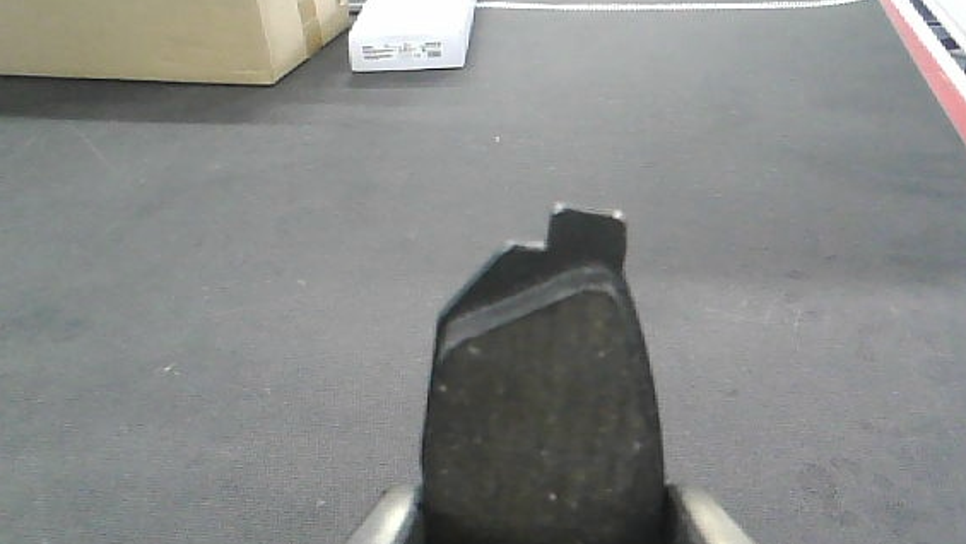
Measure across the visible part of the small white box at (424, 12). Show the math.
Actual span ≈ 14.7 cm
Edges: (359, 12), (472, 12)
Span in the image = 472 - 359 = 113 px
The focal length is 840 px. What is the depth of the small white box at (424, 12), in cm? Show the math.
Depth = focal length × actual span / span in the image = 840 × 14.7 / 113 = 109.3 cm
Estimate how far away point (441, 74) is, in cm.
104.0
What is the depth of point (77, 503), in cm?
47.9
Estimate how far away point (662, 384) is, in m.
0.544
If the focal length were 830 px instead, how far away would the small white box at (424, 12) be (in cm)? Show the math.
Depth = focal length × actual span / span in the image = 830 × 14.7 / 113 = 108.0 cm
